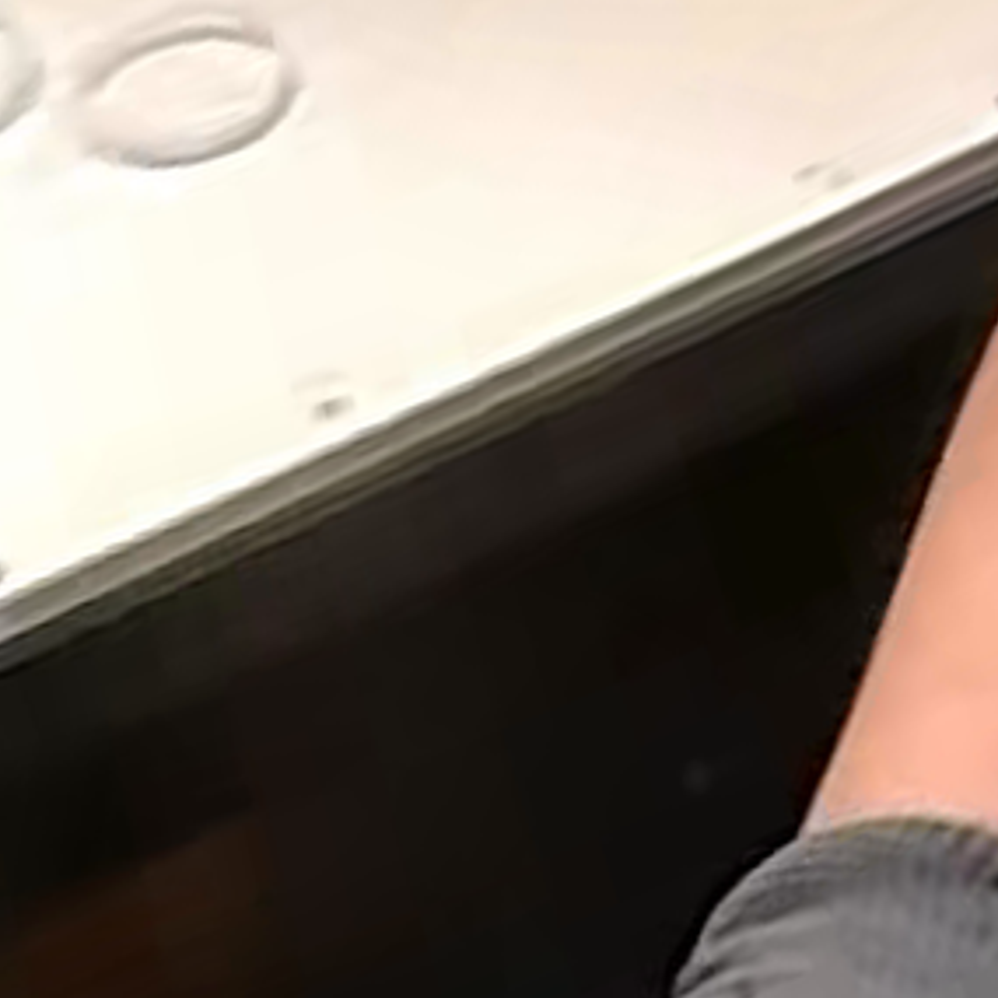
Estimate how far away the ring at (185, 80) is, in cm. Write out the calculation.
Edges: (77, 127), (292, 58)
True size ≈ 6.8 cm
Size in pixels = √((292 - 77)² + (127 - 58)²) = 226 px
Focal length ≈ 2510 px
Distance from the camera = focal length · true size / size in pixels = 2510 · 6.8 / 226 = 75.5 cm
